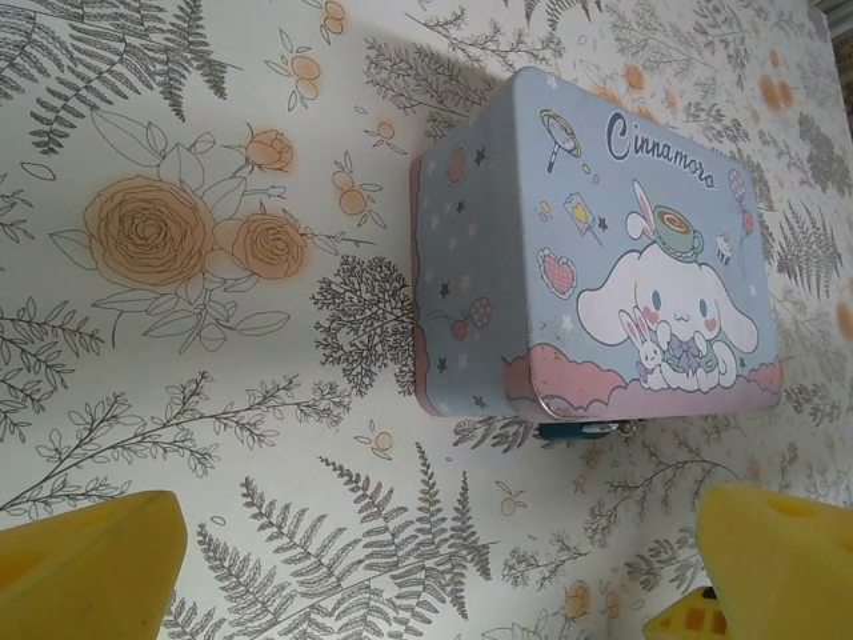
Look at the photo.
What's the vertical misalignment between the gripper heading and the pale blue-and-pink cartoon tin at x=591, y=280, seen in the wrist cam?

up by 0.003 m

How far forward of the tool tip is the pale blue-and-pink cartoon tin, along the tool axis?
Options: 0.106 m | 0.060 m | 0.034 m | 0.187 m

0.106 m

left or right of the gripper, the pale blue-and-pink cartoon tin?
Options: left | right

right

